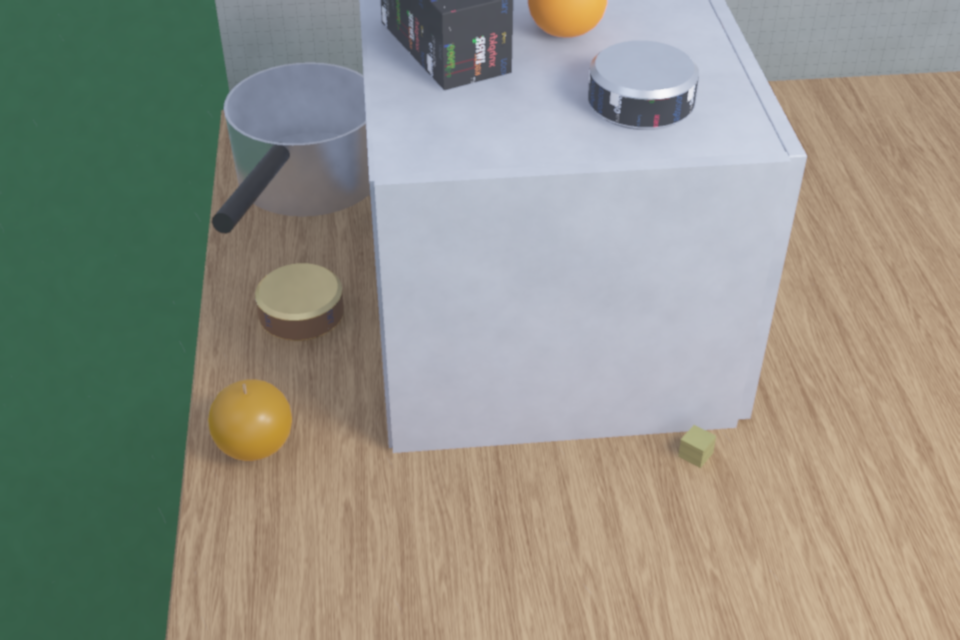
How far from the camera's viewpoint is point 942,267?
1.275 metres

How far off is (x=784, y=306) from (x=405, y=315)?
447 millimetres

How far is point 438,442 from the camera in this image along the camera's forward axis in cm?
107.8

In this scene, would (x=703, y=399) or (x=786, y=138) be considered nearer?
(x=786, y=138)

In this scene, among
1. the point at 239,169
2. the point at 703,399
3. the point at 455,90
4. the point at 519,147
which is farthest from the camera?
the point at 239,169

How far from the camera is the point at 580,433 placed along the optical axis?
3.572 feet

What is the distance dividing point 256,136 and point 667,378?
24.43 inches

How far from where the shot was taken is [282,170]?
1.299 metres

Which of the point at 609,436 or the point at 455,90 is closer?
the point at 455,90

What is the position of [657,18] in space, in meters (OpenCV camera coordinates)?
(0.157, -0.267, 1.076)

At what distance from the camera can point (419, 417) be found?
3.459 ft

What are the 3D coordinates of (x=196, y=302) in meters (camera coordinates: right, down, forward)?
(-0.511, -0.032, 2.194)

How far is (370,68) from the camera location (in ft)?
3.319

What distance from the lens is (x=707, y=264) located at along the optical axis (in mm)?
970

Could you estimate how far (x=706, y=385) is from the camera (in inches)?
41.87

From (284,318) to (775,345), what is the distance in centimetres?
47.6

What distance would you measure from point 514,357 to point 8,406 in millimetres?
1274
